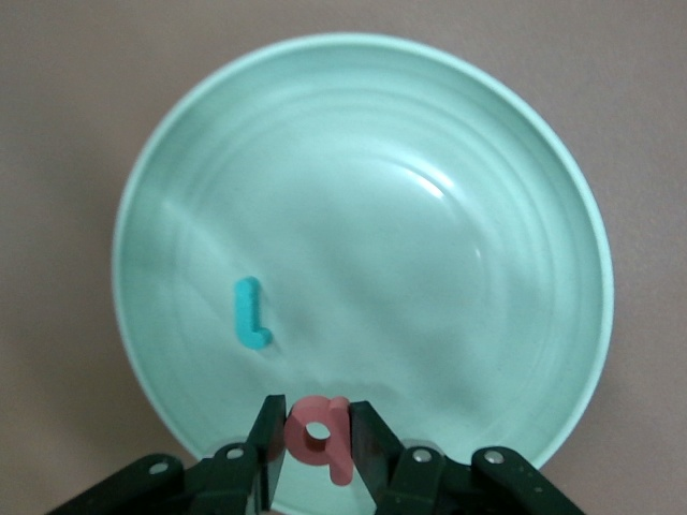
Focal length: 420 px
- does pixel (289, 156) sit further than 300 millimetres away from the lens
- no
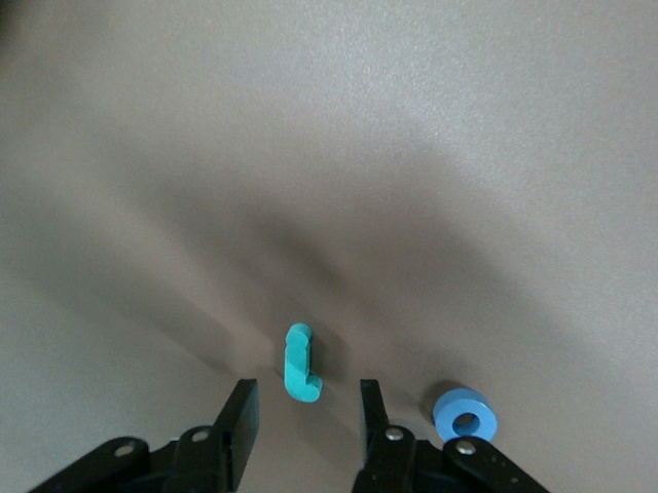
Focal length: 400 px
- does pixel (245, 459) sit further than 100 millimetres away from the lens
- yes
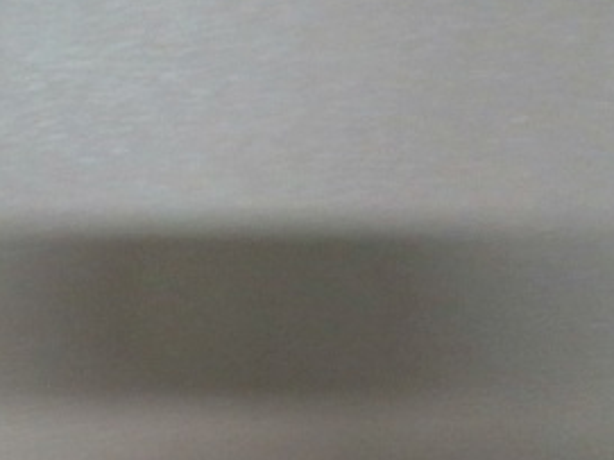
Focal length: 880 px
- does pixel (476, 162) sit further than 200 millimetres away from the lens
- no
